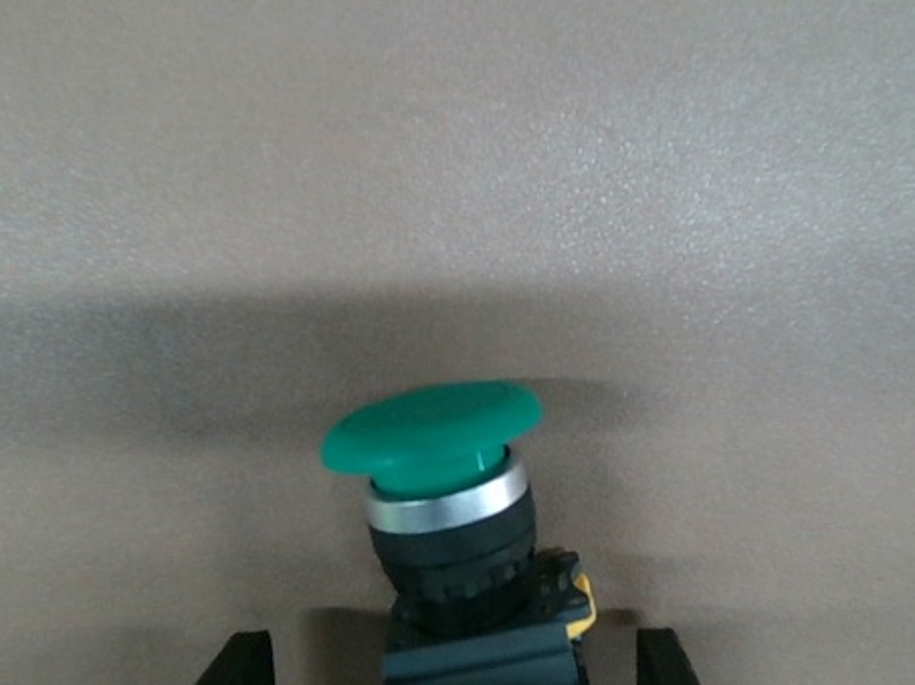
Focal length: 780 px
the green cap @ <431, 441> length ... 3.8 cm
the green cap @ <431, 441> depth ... 12.9 cm
